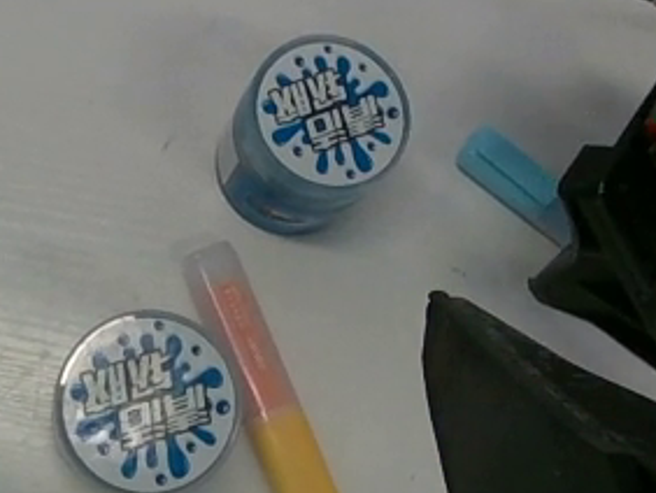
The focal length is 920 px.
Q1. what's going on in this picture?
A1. a black gripper is over a pale tabletop with two round containers with splash-pattern labels, an orange and yellow marker, and a light blue marker partly hidden behind the gripper.

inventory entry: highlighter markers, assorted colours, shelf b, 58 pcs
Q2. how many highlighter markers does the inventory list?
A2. 58 pcs

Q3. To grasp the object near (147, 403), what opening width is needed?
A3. Just about 0.060 m.

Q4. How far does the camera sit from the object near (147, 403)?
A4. Maybe 0.305 m.

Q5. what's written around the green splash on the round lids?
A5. the splash is blue, not green

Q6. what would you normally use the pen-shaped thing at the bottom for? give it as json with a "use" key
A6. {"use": "marking or highlighting text"}

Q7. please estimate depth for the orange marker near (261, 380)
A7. Somewhere near 0.368 m.

